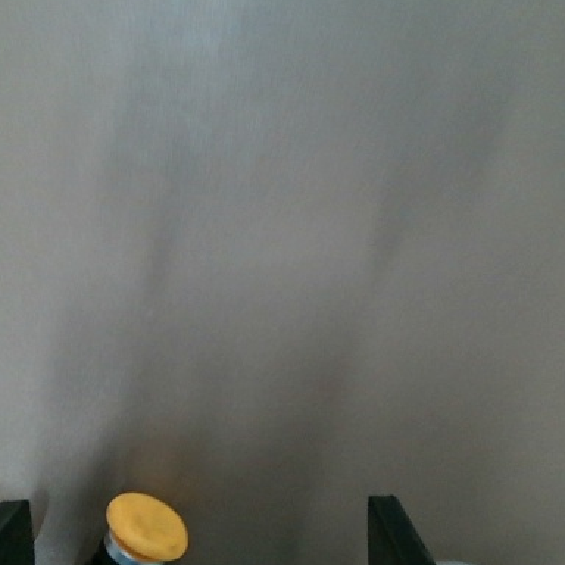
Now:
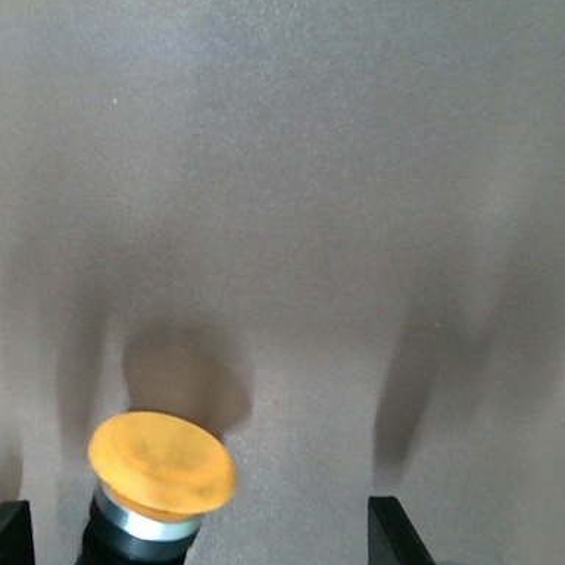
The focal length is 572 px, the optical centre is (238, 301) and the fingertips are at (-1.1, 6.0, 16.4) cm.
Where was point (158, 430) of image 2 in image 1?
[145, 507]
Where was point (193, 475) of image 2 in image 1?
[167, 538]
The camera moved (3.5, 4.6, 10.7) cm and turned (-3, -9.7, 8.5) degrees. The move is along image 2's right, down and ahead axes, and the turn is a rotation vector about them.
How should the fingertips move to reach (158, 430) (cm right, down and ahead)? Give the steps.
Same point in image 1: (145, 507)
Lens distortion: small
Corrected for the turn = (145, 507) rotated by (3, 9.7, -8.5) degrees = (271, 476)
Shift in x = 271 − 158 = 113 px
Pixels from centre = 271 − 238 = 33 px
Depth = (focal length × move right − pixels from centre × move ahead) / shift = (572 × 3.5 − 33 × 10.7) / 113 = (2002 − 353.1) / 113 = 1648.9 / 113 = 14.6 cm
Right of the camera = (x − centre x) × depth / focal length = (158 − 238) × 14.6 / 572 = -2.0 cm
Down from the camera = (y − centre y) × depth / focal length = (430 − 301) × 14.6 / 572 = 3.3 cm
Offset = (right, down, depth) − fingertips = (-2.0, 3.3, 14.6) − (-1.1, 6.0, 16.4) = (-0.9, -2.7, -1.8) cm
Would closing now pinch that exact spot? no
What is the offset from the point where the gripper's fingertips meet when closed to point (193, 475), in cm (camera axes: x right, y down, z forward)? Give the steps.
Same point in image 1: (167, 538)
Lens distortion: small
Corrected for the turn = (167, 538) rotated by (3, 9.7, -8.5) degrees = (297, 504)
Shift in x = 297 − 193 = 104 px
Pixels from centre = 297 − 238 = 59 px
Depth = (focal length × move right − pixels from centre × move ahead) / shift = (572 × 3.5 − 59 × 10.7) / 104 = (2002 − 631.3) / 104 = 1370.7 / 104 = 13.2 cm
Right of the camera = (x − centre x) × depth / focal length = (193 − 238) × 13.2 / 572 = -1.0 cm
Down from the camera = (y − centre y) × depth / focal length = (475 − 301) × 13.2 / 572 = 4.0 cm
Offset = (right, down, depth) − fingertips = (-1.0, 4.0, 13.2) − (-1.1, 6.0, 16.4) = (0.1, -2.0, -3.2) cm
Would closing now pinch that exact spot? no
